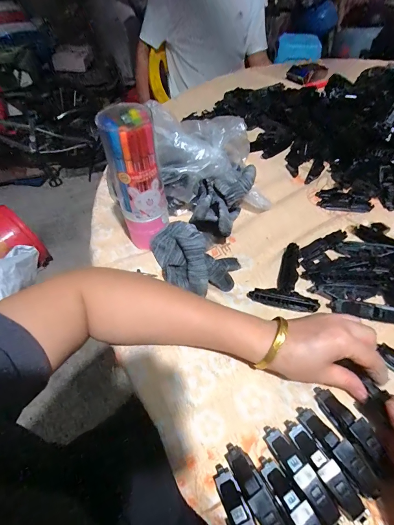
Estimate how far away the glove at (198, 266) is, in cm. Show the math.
Edges: (157, 233), (229, 291)
Physical size ≈ 11.8 cm
Size in pixels = sqrt((229 - 157)^2 + (291 - 233)^2) = 92 px
Focal length ≈ 290 px
Depth = focal length * physical size / size in pixels = 290 * 11.8 / 92 = 37.2 cm
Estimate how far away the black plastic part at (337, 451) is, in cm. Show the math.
Edges: (300, 408), (377, 497)
Physical size ≈ 10.4 cm
Size in pixels = sqrt((377 - 300)^2 + (497 - 408)^2) = 118 px
Depth = focal length * physical size / size in pixels = 290 * 10.4 / 118 = 25.6 cm
